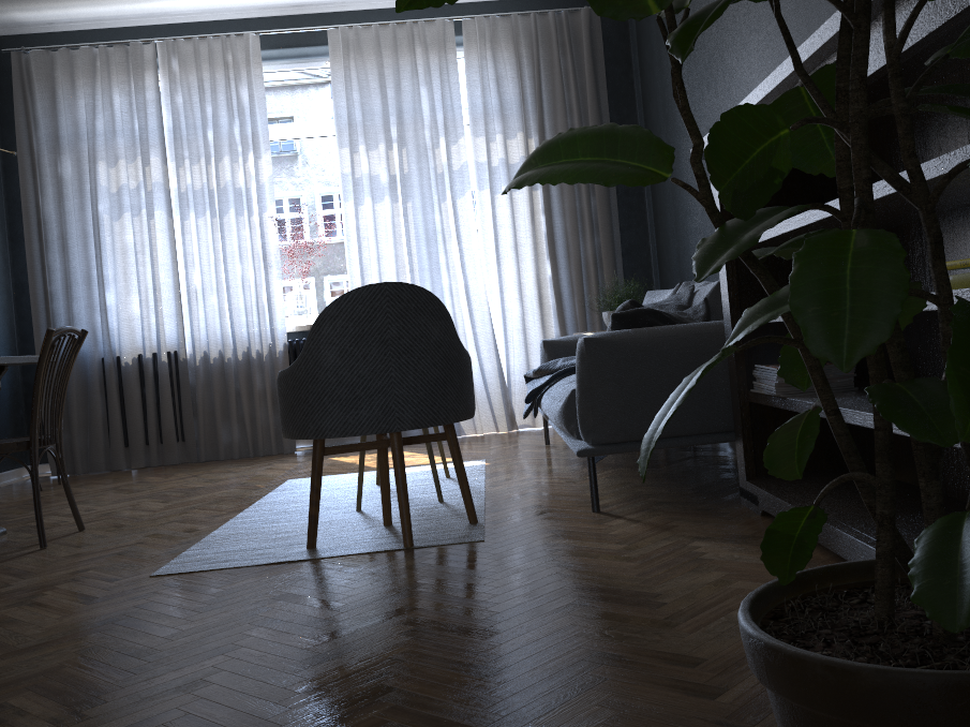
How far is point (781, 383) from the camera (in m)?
2.79
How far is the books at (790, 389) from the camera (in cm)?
279.7
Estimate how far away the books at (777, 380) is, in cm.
279.8
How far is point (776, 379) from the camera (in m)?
2.79
